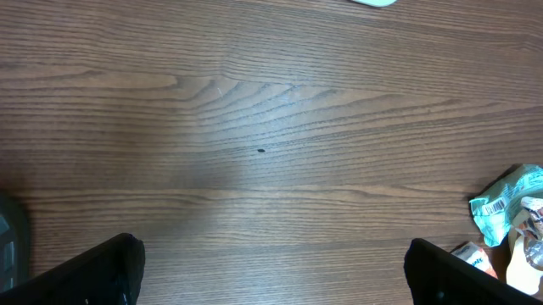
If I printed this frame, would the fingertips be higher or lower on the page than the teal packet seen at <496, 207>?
lower
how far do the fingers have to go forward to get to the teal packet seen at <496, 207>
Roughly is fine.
9 inches
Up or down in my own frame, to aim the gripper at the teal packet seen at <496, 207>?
down
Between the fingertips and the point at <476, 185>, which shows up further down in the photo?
the fingertips
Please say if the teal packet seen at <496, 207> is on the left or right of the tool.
right
